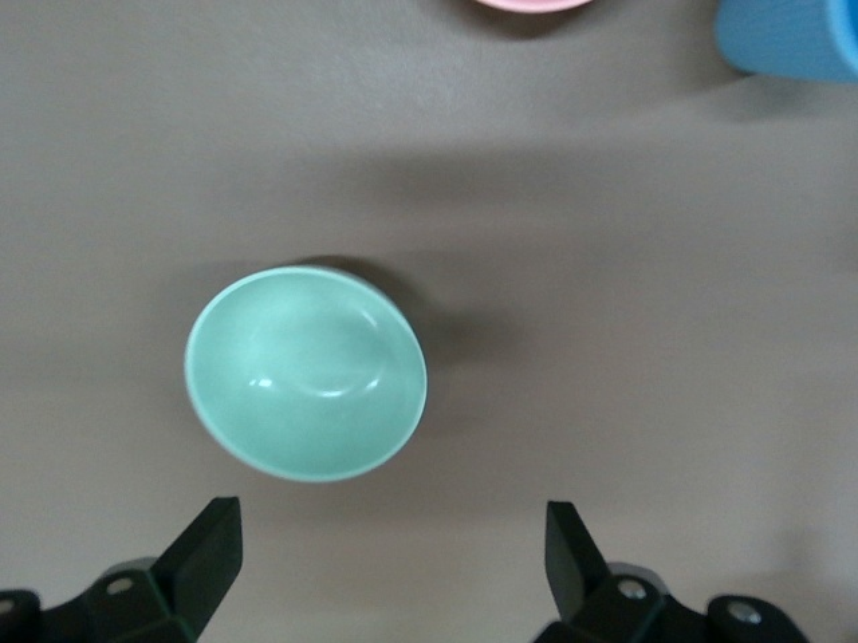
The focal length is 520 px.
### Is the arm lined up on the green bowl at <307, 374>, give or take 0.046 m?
No

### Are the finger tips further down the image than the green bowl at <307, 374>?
Yes

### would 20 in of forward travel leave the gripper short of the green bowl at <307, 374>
No

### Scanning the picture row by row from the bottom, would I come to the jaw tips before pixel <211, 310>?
Yes

